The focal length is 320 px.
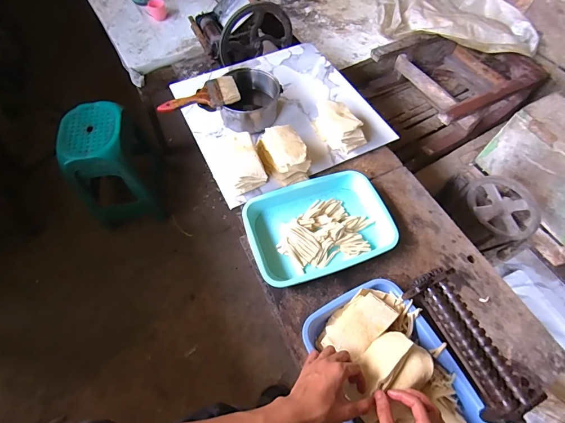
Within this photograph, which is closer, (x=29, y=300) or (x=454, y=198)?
(x=454, y=198)

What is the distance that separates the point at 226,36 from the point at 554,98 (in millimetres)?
967

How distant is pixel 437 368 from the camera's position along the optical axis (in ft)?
1.94

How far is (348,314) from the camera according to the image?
0.61m

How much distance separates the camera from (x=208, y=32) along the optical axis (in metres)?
1.17

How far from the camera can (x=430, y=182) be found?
1152 millimetres

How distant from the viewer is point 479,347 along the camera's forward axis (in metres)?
0.41

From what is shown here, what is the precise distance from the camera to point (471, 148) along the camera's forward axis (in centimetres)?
113.7

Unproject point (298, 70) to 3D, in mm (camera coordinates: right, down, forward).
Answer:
(51, -451, 1032)

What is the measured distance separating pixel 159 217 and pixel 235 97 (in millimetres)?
1077

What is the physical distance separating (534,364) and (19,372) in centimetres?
171.9

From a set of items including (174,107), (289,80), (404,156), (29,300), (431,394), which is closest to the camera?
(431,394)

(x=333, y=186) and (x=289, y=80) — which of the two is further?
(x=289, y=80)

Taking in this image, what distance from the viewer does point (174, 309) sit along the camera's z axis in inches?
58.78

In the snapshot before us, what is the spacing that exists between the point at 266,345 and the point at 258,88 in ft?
3.50

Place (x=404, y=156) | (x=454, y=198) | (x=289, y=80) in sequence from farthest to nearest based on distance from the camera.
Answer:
(x=404, y=156)
(x=454, y=198)
(x=289, y=80)

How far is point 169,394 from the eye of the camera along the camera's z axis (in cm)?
130.1

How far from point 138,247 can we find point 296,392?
1.40m

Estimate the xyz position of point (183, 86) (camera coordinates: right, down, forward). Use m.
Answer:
(-0.317, -0.400, 1.030)

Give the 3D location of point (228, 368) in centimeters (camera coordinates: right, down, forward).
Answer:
(-22.9, 66.8, 136.8)

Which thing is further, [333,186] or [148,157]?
[148,157]

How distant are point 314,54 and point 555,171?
78.1 centimetres

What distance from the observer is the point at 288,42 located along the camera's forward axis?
1146 mm
